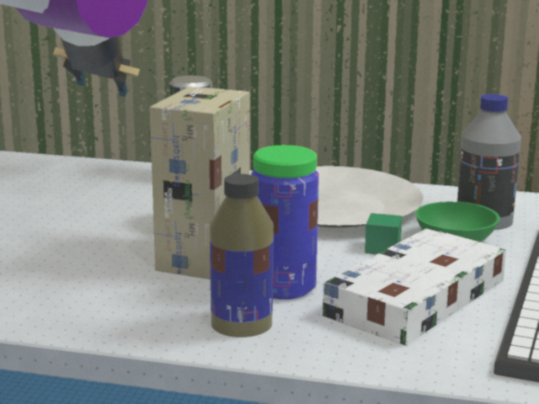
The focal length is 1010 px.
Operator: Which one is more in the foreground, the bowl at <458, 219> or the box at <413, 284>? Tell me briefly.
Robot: The closer one is the box.
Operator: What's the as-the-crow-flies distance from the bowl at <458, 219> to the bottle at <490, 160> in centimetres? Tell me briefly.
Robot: Close to 7.6 cm.
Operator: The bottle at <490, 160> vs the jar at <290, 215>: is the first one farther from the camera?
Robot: Yes.
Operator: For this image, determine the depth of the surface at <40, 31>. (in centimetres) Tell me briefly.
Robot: 327.6 cm or so.
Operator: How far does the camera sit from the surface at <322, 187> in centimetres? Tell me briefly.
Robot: About 127.4 cm.
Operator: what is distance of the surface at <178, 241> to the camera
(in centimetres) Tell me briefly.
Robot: 101.7 cm or so.
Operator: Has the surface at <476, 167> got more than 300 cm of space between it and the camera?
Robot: No.
